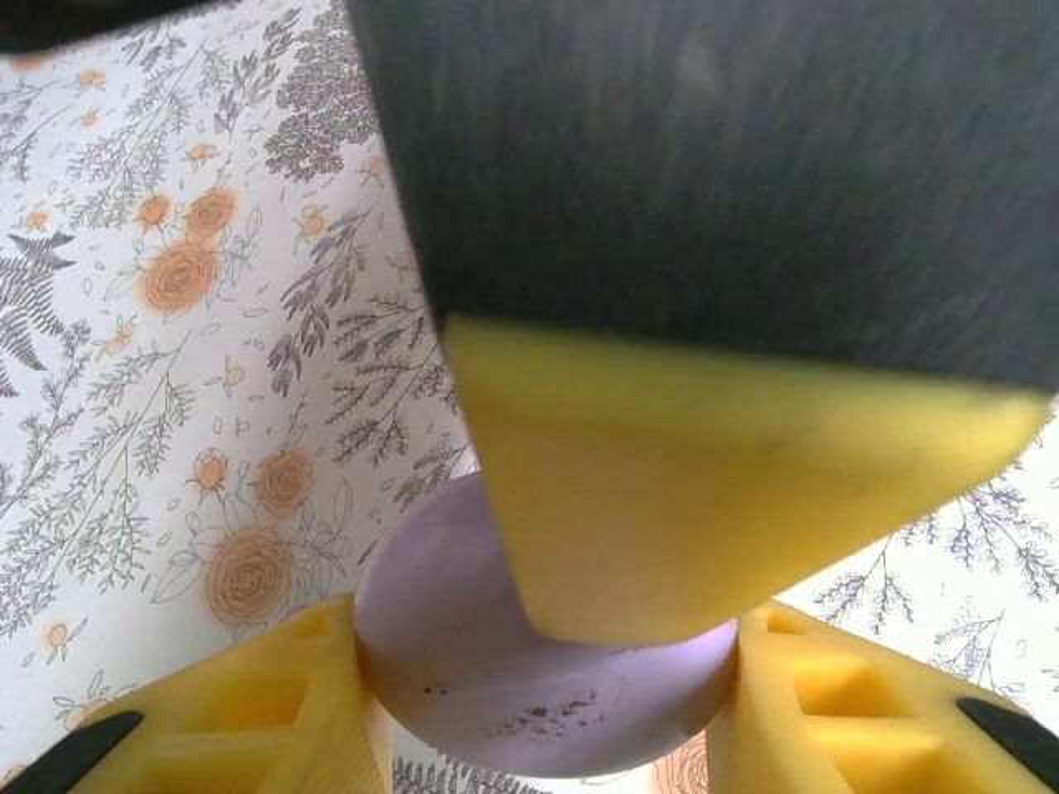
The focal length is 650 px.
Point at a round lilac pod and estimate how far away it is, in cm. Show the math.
Location: (517, 702)
Edges: (371, 562), (682, 742)
Size in pixels = √((682 − 371)² + (742 − 562)²) = 359 px
Actual size ≈ 4.2 cm
Distance from the camera = focal length × actual size ÷ size in pixels = 650 × 4.2 ÷ 359 = 7.6 cm
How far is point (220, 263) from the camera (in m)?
0.34
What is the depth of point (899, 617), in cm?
22.0
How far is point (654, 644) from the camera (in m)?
0.06
